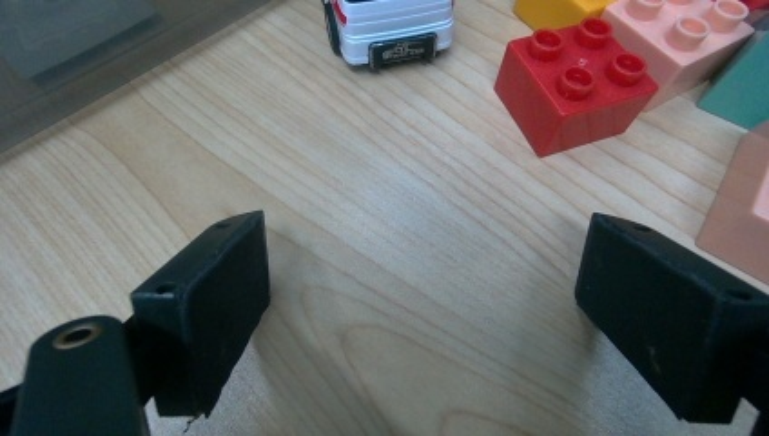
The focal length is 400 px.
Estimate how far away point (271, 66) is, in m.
0.14
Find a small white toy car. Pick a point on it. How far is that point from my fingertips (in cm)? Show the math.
Where the fingertips would meet: pixel (415, 240), depth ≈ 11.2 cm
Small white toy car: pixel (385, 31), depth ≈ 12.7 cm
Forward = object depth − fingertip depth = 12.7 − 11.2 = 1.5 cm
Right of the fingertips ≈ -0.8 cm
Down from the fingertips ≈ -6.6 cm
Distance = √(forward² + right² + down²) = √(1.5² + (-0.8)² + (-6.6)²) = 6.8 cm
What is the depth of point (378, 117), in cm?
12.9
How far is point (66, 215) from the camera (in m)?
0.11
